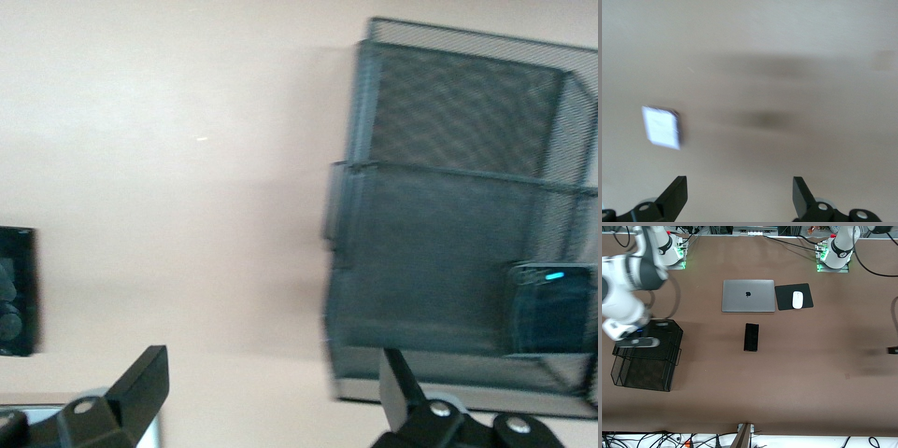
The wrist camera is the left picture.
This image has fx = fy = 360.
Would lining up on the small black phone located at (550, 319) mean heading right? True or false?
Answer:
True
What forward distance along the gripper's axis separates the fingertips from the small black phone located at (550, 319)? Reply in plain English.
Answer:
Depth-wise, along the approach, the small black phone located at (550, 319) lies in front of the fingers by 14.0 cm.
